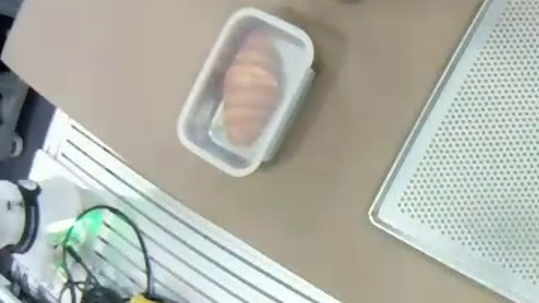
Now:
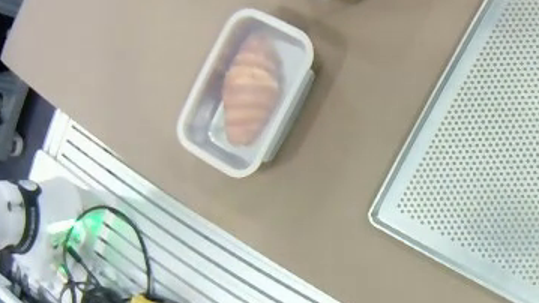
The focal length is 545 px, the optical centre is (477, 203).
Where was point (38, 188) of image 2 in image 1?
[37, 187]
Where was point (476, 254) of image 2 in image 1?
[477, 253]
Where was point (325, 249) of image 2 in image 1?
[325, 249]
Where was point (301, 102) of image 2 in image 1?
[301, 102]
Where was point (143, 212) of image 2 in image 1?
[143, 211]
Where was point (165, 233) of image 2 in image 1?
[165, 232]
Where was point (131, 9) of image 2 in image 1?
[131, 9]
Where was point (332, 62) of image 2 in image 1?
[333, 61]
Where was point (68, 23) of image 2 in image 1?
[68, 22]
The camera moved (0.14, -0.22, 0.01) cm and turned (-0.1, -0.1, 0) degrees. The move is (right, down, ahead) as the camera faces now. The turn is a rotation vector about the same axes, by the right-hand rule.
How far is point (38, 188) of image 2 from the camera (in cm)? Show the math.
Match in image 1: (37, 187)
Lens distortion: too large to triangulate
Estimated depth: about 71.7 cm
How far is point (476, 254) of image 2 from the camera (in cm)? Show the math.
Match in image 1: (477, 253)
Lens distortion: small
Corrected for the turn = (477, 253) rotated by (0.1, 0.1, 0) degrees = (478, 252)
Shift in x = 478 - 476 = 2 px, too small to triangulate
Estimated depth: about 65.0 cm
